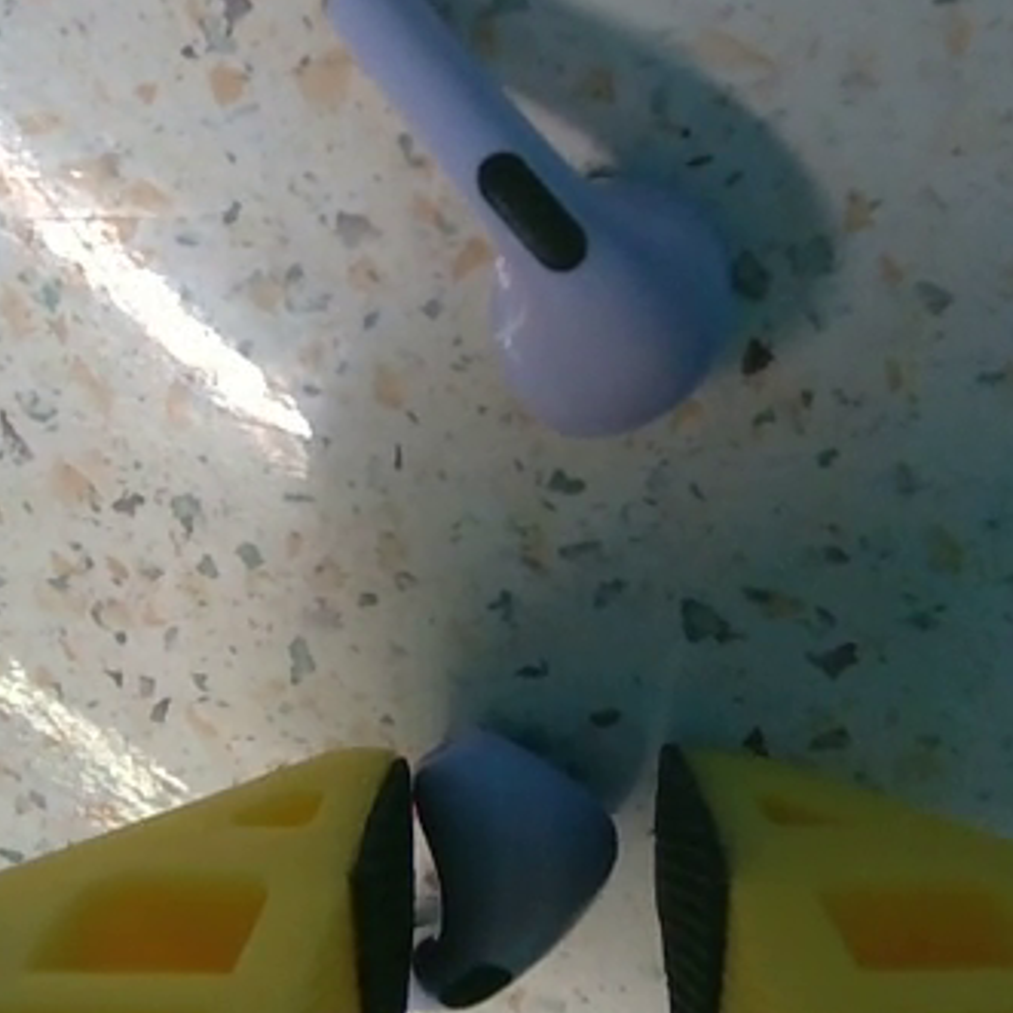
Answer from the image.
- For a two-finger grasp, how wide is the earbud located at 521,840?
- Looks like 13 mm.
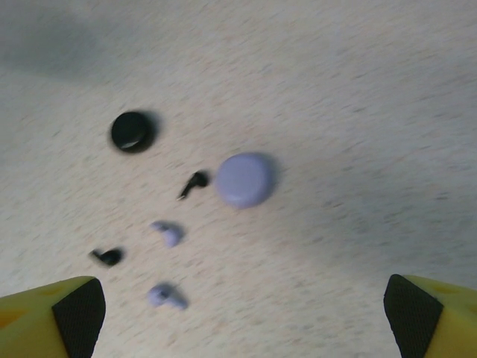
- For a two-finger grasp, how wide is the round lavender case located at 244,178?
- Looks like 50 mm.
